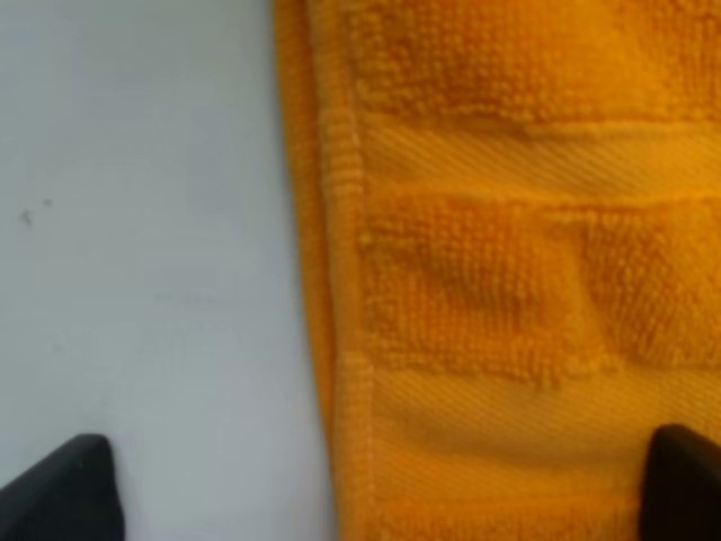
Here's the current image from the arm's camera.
**Question:** What's the camera depth reading for pixel [410, 429]?
**Answer:** 10.7 cm, roughly.

**Question:** Work out how far pixel [483, 383] is from the camera's viewpoint.
**Answer:** Pixel [483, 383] sits about 10.1 cm away.

**Question:** Distance between pixel [51, 154] and pixel [410, 429] please
**Answer:** About 7.0 cm, straight-line.

**Question:** How far back from the lens is pixel [639, 451]?
**Answer:** Roughly 11.0 cm from the viewpoint.

**Question:** Tell me how far into the scene pixel [2, 402] sits, measured from the camera.
**Answer:** 12.3 cm.

**Question:** Estimate the real-world distance between pixel [199, 345] and pixel [421, 433].
**Answer:** Best guess: 4.1 cm.

**Question:** Need depth of pixel [421, 433] from the camera.
**Answer:** It's about 10.7 cm away.

**Question:** Compute the depth of pixel [199, 345] in camera coordinates.
**Answer:** 11.9 cm from the camera.

